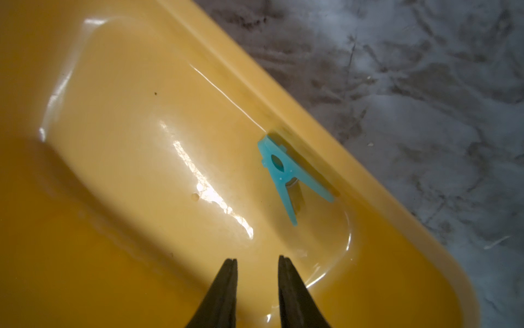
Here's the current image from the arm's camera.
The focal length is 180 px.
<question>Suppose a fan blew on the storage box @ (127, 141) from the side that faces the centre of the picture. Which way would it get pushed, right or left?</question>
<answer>left</answer>
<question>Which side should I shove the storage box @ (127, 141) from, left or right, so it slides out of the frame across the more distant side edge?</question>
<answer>left</answer>
